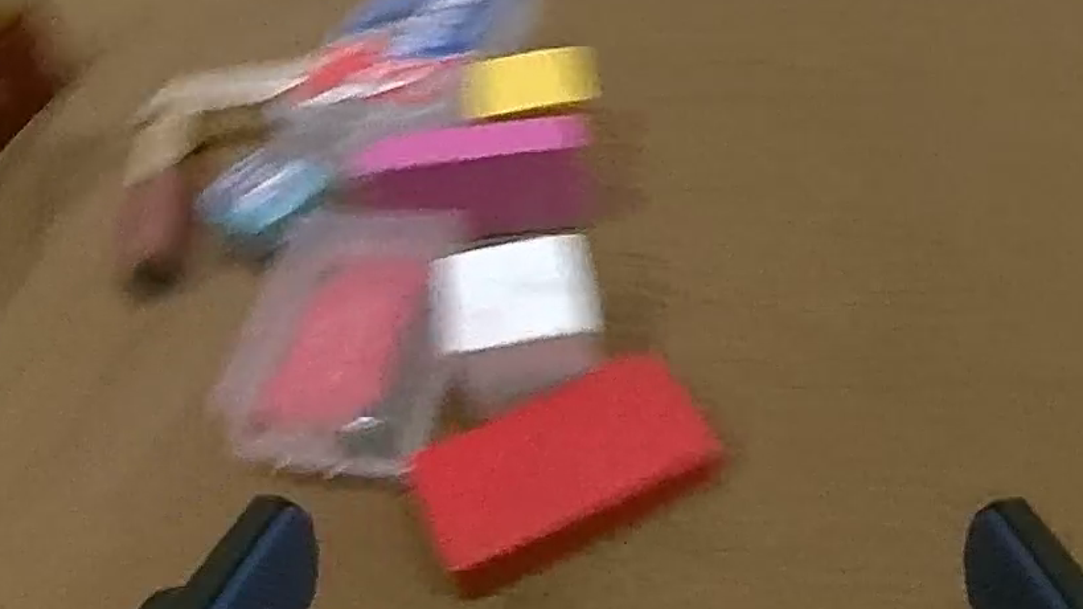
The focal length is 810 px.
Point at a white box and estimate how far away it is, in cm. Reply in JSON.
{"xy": [516, 299], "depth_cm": 18.8}
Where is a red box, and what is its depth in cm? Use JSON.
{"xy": [563, 489], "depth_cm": 17.0}
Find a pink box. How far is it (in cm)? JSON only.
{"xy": [474, 170], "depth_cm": 23.0}
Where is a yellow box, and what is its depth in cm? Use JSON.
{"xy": [534, 80], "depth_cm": 25.6}
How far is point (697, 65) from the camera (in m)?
0.31
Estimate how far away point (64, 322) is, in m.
0.24
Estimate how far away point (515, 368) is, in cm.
18.2
